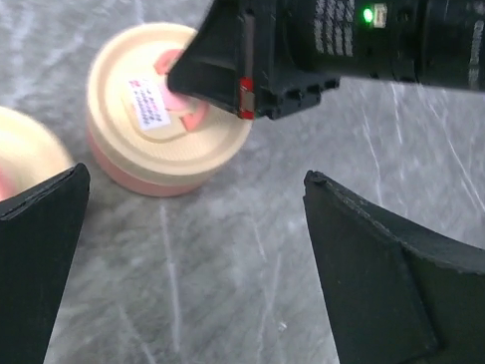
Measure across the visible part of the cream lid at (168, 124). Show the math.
Real size ≈ 11.3 cm
Opposite edges: (115, 37), (203, 181)
Apparent size = √((203 - 115)² + (181 - 37)²) = 169 px
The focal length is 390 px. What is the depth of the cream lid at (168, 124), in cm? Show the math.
Distance = focal length × real size / apparent size = 390 × 11.3 / 169 = 26.1 cm
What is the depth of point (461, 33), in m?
0.128
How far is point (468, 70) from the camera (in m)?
0.133
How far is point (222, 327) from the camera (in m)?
0.277
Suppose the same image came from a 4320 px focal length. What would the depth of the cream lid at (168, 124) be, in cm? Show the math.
Distance = focal length × real size / apparent size = 4320 × 11.3 / 169 = 288.9 cm
